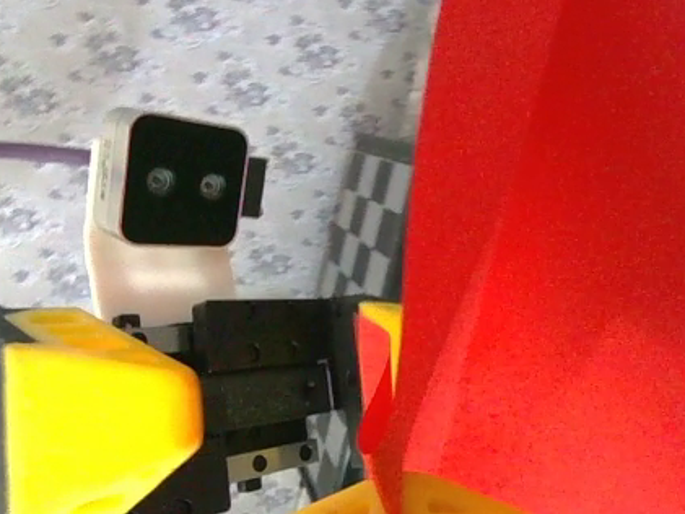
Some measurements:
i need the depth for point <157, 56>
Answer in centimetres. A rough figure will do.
62
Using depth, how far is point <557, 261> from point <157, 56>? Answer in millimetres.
562
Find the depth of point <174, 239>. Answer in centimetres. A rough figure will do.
21
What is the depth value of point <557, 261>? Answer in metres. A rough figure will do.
0.15
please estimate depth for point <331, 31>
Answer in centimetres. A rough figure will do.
67
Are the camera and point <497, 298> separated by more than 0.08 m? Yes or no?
Yes.
